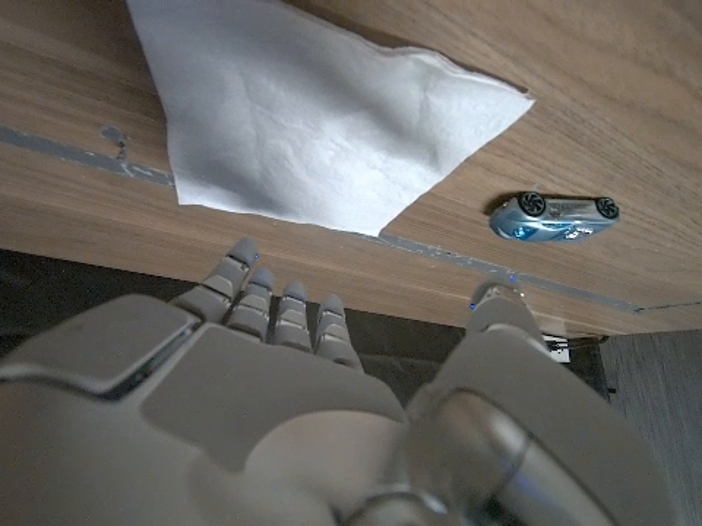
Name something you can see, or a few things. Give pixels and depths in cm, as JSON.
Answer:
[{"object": "napkin", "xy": [303, 117], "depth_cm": 14.5}]

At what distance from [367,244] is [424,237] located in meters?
0.048

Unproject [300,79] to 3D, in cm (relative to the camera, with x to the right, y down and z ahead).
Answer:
(-2.0, -6.5, 12.6)

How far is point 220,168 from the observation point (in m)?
0.176

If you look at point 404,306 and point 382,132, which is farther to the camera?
point 404,306

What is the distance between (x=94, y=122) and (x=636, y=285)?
19.05 inches

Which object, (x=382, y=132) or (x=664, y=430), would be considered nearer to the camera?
(x=382, y=132)

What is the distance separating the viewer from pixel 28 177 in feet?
0.646

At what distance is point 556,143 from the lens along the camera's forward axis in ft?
0.544

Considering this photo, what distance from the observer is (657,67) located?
128 millimetres

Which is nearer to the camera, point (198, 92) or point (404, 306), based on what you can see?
point (198, 92)

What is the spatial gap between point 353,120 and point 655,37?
0.102m

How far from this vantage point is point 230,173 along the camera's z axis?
0.180 metres

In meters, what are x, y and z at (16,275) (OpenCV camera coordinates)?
(-0.378, 0.013, 0.335)

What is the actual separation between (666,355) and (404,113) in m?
1.772

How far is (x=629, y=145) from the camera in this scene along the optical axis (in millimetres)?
167

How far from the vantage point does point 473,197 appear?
0.693 feet

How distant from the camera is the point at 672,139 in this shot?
0.163m
